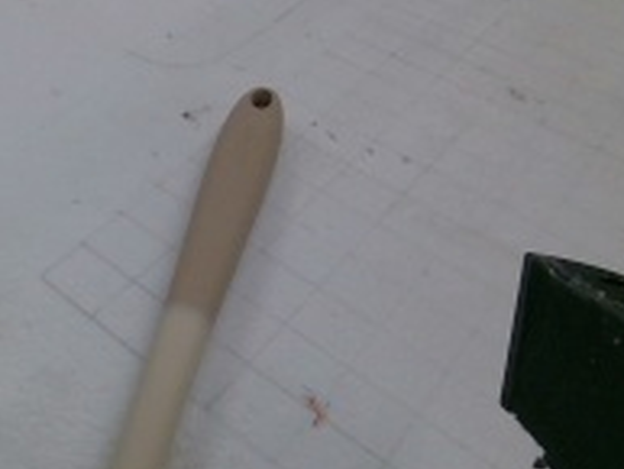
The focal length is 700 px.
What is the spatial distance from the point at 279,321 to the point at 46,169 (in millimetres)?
106

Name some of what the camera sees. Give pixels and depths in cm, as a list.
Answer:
- handle [205,257]: 22.8 cm

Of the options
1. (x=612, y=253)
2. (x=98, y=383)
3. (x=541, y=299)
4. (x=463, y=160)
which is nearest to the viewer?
(x=541, y=299)

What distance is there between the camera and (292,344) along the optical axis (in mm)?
221

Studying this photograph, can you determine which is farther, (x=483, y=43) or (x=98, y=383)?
(x=483, y=43)

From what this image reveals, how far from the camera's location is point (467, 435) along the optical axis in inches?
8.39

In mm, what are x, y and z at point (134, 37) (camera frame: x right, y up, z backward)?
(-82, 91, -317)

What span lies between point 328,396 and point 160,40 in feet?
0.623

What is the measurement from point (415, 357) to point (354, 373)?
0.021 meters

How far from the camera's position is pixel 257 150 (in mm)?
258

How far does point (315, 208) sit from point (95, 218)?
80 mm

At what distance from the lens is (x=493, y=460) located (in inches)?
8.25

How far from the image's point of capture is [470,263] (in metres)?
0.259

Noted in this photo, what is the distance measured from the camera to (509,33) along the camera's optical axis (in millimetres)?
368

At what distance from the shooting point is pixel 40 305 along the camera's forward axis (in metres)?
0.211

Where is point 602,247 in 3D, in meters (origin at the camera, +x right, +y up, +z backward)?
(0.101, -0.005, -0.277)

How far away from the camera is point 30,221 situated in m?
0.233

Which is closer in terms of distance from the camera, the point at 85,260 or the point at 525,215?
the point at 85,260
